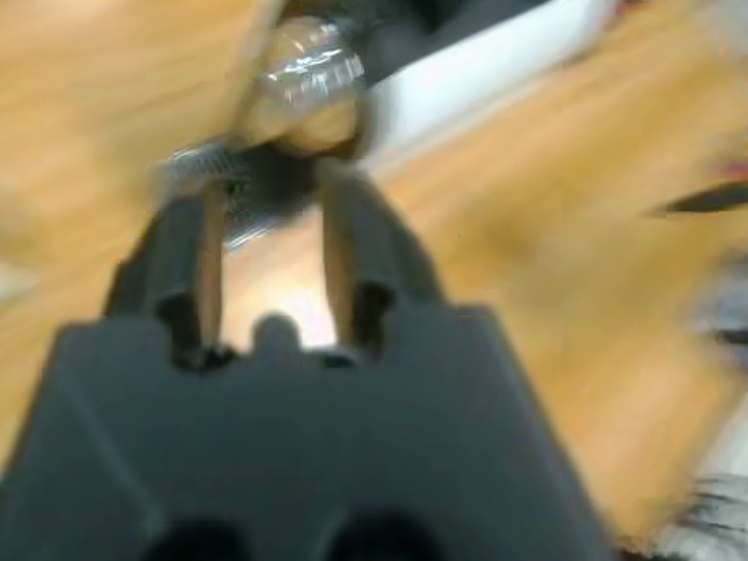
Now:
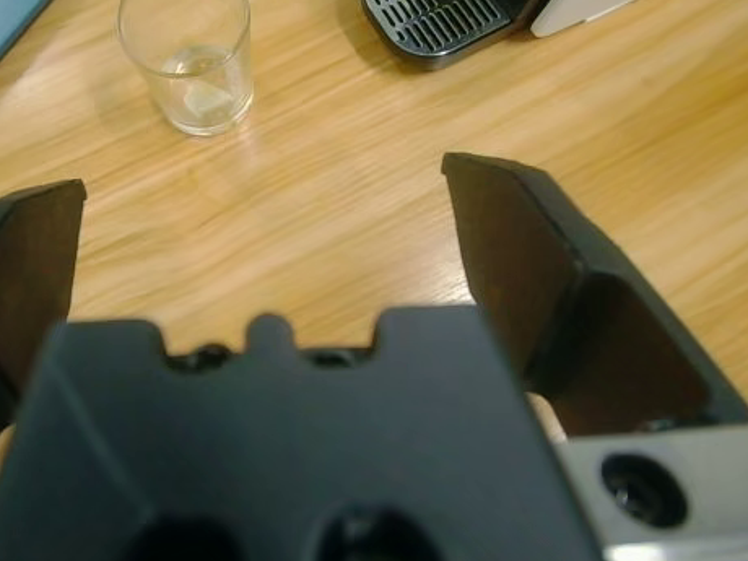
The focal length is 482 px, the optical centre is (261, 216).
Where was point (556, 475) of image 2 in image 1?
on the gripper
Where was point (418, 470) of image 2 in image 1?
on the gripper
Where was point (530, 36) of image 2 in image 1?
[297, 221]
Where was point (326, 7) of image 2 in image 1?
[124, 185]
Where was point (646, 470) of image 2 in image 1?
on the gripper
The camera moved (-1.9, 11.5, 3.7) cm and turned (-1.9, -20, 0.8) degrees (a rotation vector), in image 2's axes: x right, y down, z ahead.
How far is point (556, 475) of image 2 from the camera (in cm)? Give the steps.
Same point in image 1: it moves with the camera, so can't triangulate
Estimated depth: about 4.2 cm
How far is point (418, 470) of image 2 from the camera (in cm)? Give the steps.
Same point in image 1: it moves with the camera, so can't triangulate
Estimated depth: about 4.3 cm
